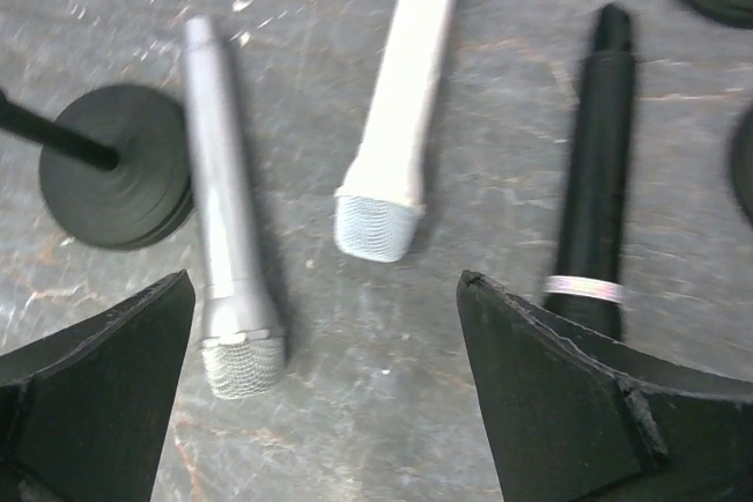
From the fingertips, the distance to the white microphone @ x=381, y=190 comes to 4.9 inches.
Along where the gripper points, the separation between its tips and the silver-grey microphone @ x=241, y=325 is 1.8 inches.
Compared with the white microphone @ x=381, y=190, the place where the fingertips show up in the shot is lower.
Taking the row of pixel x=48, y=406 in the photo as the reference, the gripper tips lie above it.
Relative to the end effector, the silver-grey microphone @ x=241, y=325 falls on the left.
